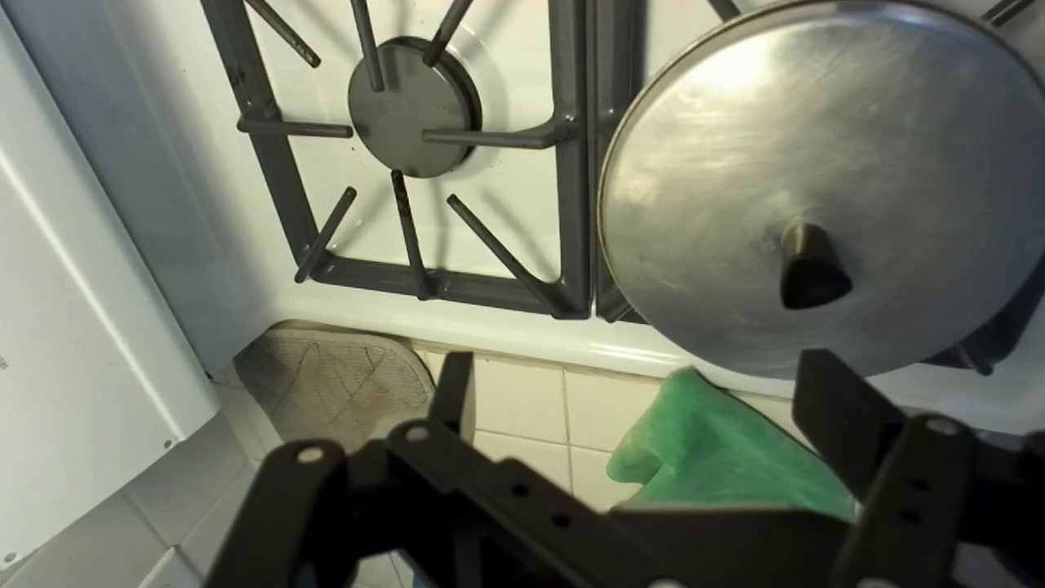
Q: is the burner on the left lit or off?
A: Off
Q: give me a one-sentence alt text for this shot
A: A round metal lid sits on a white gas stove beside a tiled surface with a green cloth on it.
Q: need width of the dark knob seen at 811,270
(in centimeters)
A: 2.0 centimeters
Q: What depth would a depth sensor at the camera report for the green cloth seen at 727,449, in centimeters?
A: 41.0 centimeters
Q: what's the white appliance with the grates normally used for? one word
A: Cooking
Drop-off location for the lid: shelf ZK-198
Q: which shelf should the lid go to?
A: Shelf ZK-198
